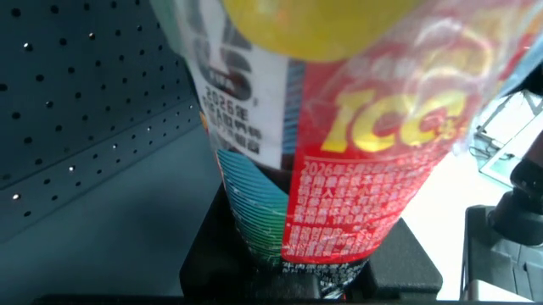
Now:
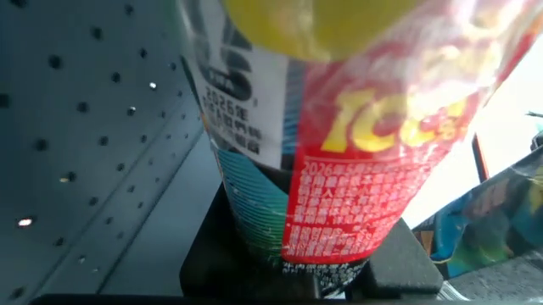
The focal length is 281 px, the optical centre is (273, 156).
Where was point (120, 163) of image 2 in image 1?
[148, 107]
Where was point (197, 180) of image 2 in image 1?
[185, 145]
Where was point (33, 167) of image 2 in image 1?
[119, 85]
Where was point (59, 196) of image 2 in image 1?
[121, 104]
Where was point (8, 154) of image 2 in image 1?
[115, 76]
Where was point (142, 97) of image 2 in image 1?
[168, 81]
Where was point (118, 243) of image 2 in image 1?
[132, 151]
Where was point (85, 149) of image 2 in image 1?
[137, 90]
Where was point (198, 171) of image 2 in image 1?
[188, 141]
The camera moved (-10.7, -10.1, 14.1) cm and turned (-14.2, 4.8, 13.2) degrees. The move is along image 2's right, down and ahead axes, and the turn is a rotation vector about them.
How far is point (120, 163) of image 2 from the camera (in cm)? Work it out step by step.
In image 1: (148, 107)
Lens distortion: small
Without the rotation = (148, 107) rotated by (14.2, -4.8, -13.2) degrees = (92, 64)
Shift in y = 64 − 163 = -99 px
Pixels from centre = 64 − 156 = -92 px
Depth = (focal length × move down − pixels from centre × move ahead) / shift = (281 × (-10.1) − (-92) × 14.1) / (-99) = (-2838.1 − (-1297.2)) / (-99) = -1540.9 / (-99) = 15.6 cm
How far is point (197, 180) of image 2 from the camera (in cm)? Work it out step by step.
In image 1: (185, 145)
Lens distortion: small
Without the rotation = (185, 145) rotated by (14.2, -4.8, -13.2) degrees = (147, 97)
Shift in y = 97 − 180 = -83 px
Pixels from centre = 97 − 156 = -59 px
Depth = (focal length × move down − pixels from centre × move ahead) / shift = (281 × (-10.1) − (-59) × 14.1) / (-83) = (-2838.1 − (-831.9)) / (-83) = -2006.2 / (-83) = 24.2 cm
